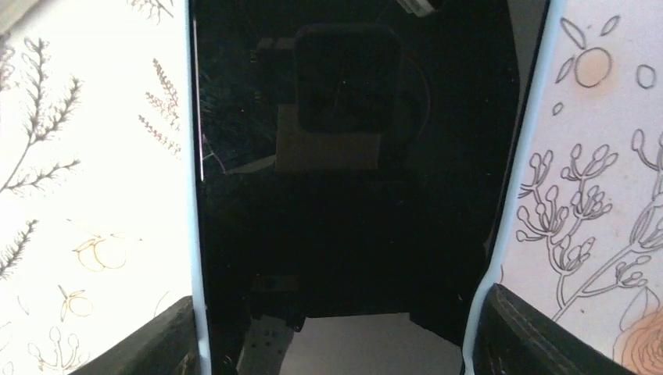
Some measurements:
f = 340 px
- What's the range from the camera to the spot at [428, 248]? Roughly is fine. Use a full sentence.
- The picture puts the spot at [428, 248] at a depth of 83 millimetres.
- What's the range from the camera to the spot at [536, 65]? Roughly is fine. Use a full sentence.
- The picture puts the spot at [536, 65] at a depth of 77 millimetres.
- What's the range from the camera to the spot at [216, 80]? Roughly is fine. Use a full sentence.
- The picture puts the spot at [216, 80] at a depth of 70 millimetres.
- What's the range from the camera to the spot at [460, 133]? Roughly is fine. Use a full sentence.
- The picture puts the spot at [460, 133] at a depth of 77 millimetres.
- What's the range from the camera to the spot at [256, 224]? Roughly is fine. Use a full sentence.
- The picture puts the spot at [256, 224] at a depth of 78 millimetres.
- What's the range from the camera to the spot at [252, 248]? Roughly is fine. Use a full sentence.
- The picture puts the spot at [252, 248] at a depth of 80 millimetres.
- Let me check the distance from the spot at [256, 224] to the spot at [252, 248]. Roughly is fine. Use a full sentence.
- From the spot at [256, 224] to the spot at [252, 248] it is 6 millimetres.
